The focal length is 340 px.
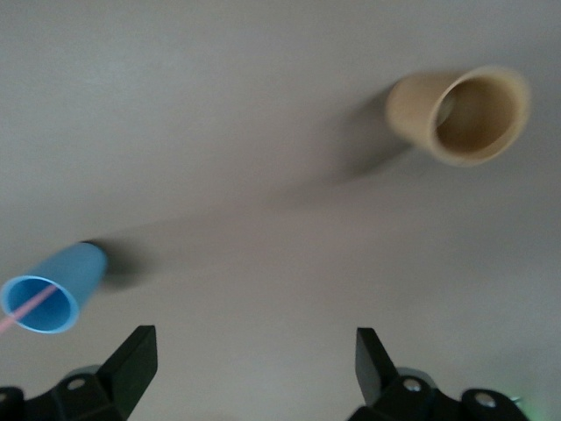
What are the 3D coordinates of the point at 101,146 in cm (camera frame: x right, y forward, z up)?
(-22.5, 41.8, 8.2)

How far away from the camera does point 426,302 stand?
0.517 metres

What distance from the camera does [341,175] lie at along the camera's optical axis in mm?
436

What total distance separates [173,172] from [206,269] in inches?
5.82

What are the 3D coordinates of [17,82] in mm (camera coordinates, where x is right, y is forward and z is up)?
(-307, 389, 149)

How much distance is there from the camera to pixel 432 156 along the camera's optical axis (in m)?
0.428

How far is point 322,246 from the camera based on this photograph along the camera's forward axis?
47.6 centimetres

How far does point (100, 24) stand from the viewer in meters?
0.367

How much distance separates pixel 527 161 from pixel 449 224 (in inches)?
4.82

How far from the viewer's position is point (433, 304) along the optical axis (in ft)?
1.702

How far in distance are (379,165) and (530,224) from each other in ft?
0.778

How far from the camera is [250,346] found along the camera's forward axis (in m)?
0.546

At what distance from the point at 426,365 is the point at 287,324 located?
0.830ft

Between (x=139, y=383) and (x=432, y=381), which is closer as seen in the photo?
(x=139, y=383)

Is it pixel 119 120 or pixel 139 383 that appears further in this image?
pixel 119 120

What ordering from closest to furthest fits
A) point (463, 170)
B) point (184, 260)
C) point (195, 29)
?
point (195, 29) < point (463, 170) < point (184, 260)

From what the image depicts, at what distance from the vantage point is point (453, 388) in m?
0.590

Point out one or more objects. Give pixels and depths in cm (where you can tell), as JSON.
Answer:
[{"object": "blue cup", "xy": [53, 288]}, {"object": "chopstick", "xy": [20, 315], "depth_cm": 38.8}]
